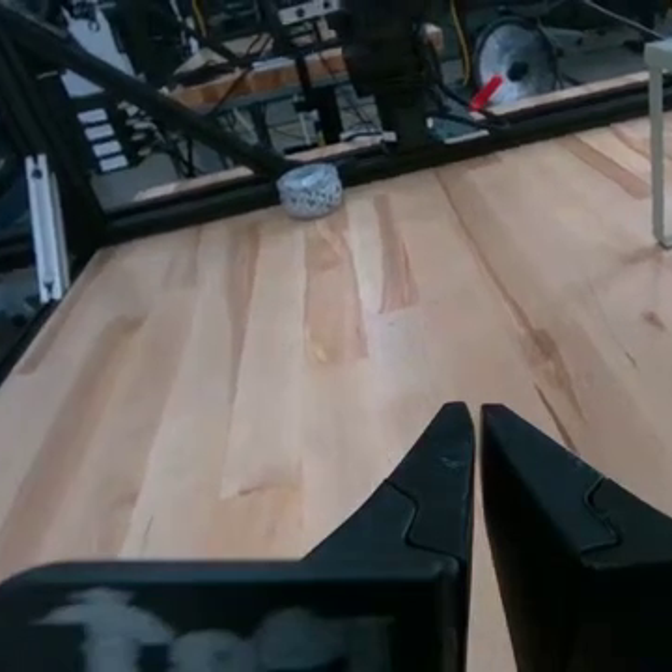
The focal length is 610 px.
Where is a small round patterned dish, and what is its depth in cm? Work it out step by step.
Location: (308, 185)
Endpoints: (280, 199), (340, 184)
Size in the image = √((340 - 280)² + (199 - 184)²) = 62 px
Physical size ≈ 6.1 cm
Distance = focal length × physical size / size in the image = 610 × 6.1 / 62 = 60.0 cm
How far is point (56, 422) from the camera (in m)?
0.392
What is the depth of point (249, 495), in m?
0.306
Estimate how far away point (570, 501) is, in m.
0.070
